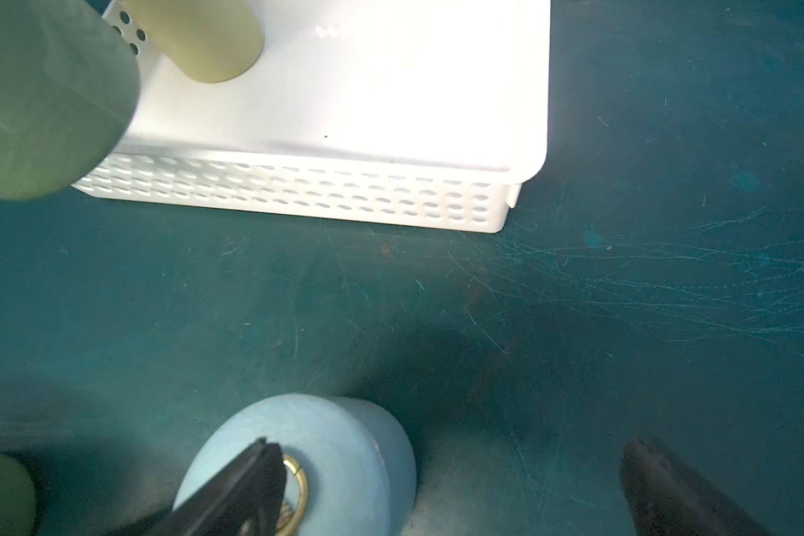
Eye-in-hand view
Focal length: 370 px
**Question:** Please give the horizontal and the vertical move that line up the jaws with the white perforated basket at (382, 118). In inches, please. Answer in JSON. Use signs: + is right and down.
**Answer:** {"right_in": -2.1, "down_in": -2.0}

**Question:** Along the approach direction, how far must the gripper still advance to reach the white perforated basket (inches)? Answer in JSON.
**Answer:** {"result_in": 10.0}

